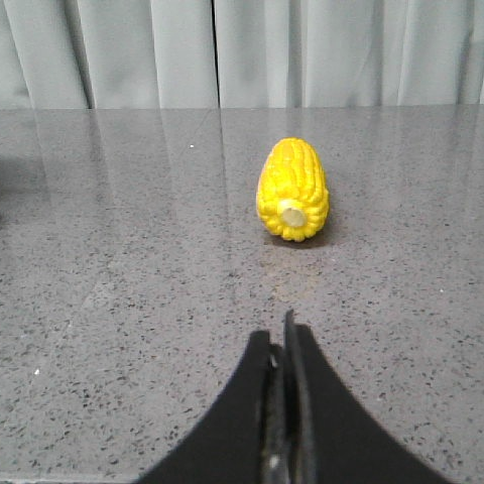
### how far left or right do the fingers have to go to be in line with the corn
From here, 0.3 in right.

